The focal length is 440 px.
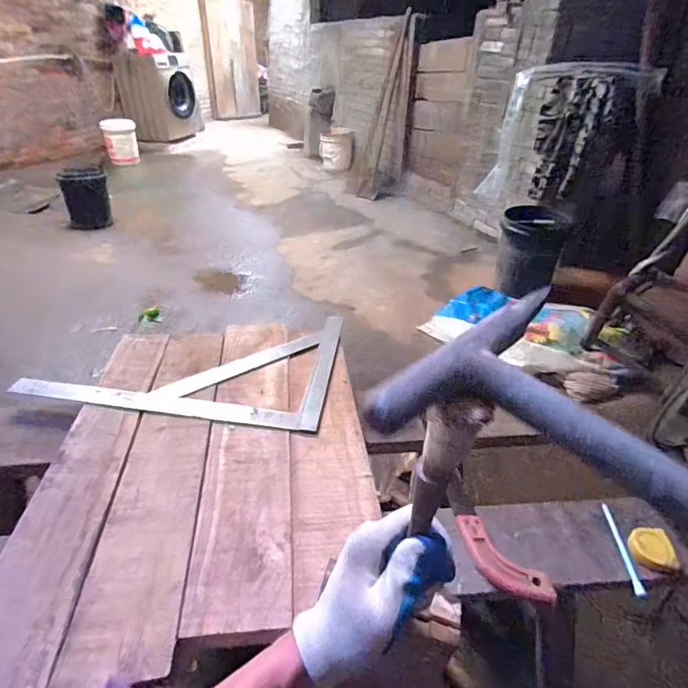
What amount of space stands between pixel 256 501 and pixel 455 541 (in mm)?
305

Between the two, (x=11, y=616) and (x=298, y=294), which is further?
(x=298, y=294)

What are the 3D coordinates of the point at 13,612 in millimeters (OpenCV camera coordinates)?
(-398, 323, 531)

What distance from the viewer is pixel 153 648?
1.664 ft

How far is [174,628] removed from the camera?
20.71 inches

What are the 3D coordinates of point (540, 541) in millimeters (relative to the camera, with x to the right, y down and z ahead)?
(292, 294, 675)

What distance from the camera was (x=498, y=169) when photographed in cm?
228.1

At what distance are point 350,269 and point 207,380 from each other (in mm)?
1610

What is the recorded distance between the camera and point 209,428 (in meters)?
0.784

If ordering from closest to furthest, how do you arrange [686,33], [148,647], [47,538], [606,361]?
[148,647] → [47,538] → [606,361] → [686,33]

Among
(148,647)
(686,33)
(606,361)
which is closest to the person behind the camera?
(148,647)

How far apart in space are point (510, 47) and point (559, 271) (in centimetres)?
124.4

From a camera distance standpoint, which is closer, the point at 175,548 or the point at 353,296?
the point at 175,548

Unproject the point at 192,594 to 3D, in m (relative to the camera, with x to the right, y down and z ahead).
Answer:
(-0.189, 0.312, 0.556)

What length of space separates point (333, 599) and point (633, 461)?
0.227 metres

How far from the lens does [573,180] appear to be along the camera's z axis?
87.10 inches

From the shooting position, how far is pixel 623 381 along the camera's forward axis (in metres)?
1.660

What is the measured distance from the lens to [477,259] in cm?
273.3

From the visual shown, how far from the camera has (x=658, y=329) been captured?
173.0cm

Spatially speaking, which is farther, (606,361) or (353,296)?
(353,296)

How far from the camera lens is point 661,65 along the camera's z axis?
2.056m

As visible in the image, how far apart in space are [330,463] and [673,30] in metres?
2.580

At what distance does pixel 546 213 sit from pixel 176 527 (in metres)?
1.964
